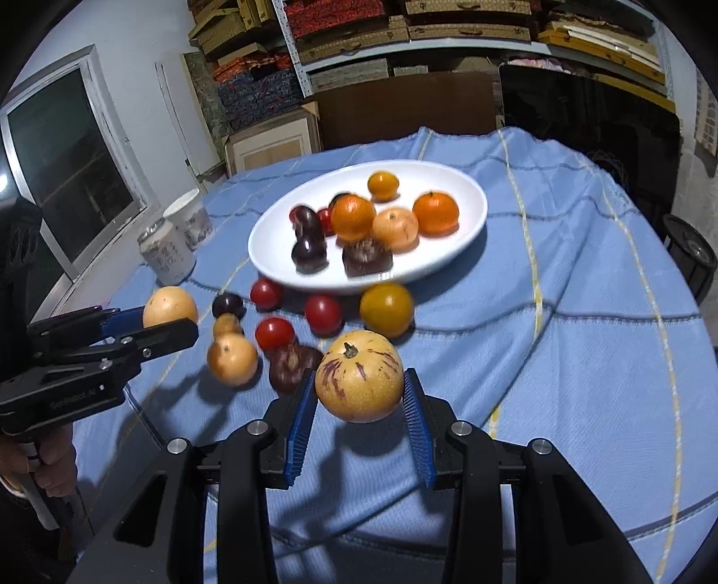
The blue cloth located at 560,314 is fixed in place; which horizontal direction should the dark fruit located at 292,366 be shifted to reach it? right
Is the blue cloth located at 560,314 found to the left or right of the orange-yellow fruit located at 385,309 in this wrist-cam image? right
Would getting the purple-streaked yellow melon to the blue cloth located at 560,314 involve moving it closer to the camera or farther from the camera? farther
